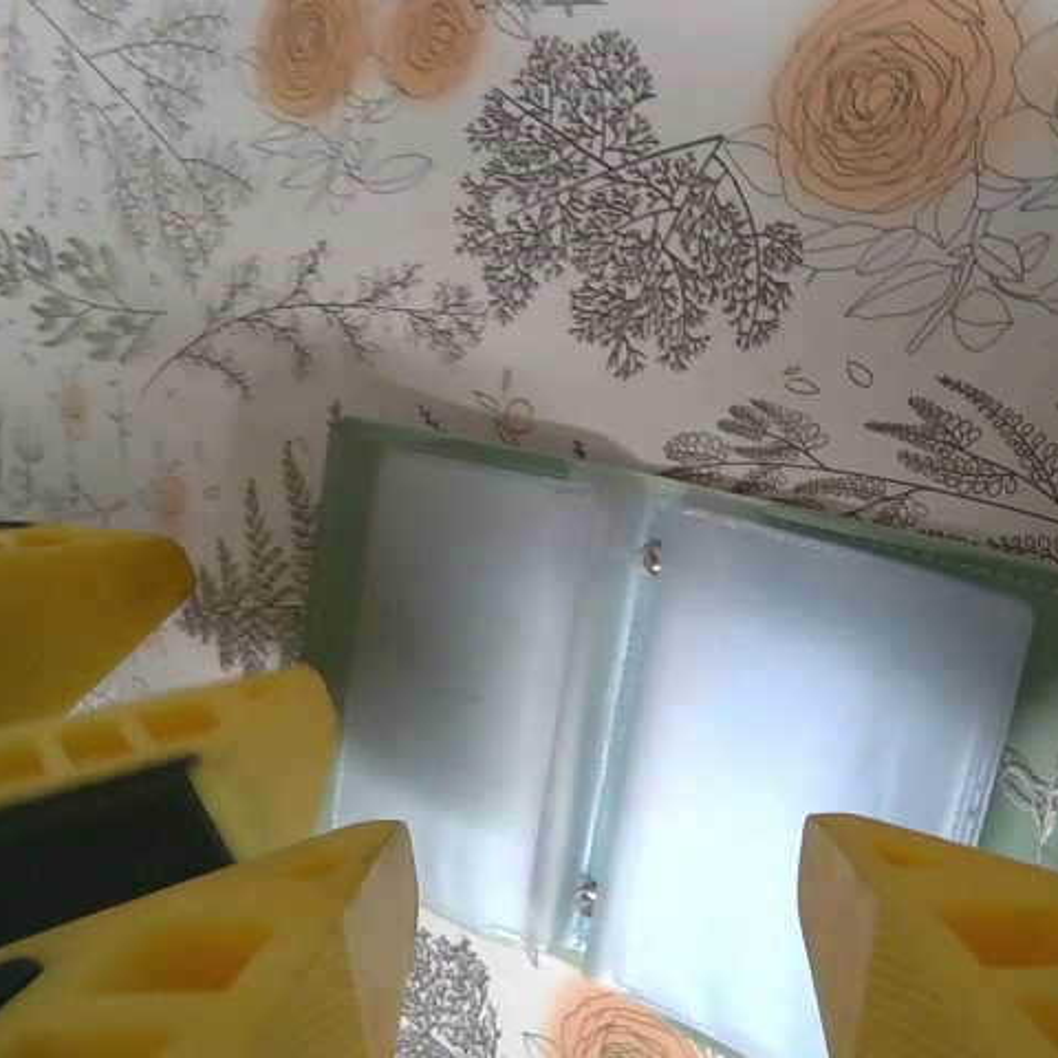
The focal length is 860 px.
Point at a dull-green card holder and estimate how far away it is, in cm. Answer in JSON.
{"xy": [519, 611], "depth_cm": 18.7}
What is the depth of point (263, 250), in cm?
22.5
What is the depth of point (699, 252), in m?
0.16
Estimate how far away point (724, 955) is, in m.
0.16
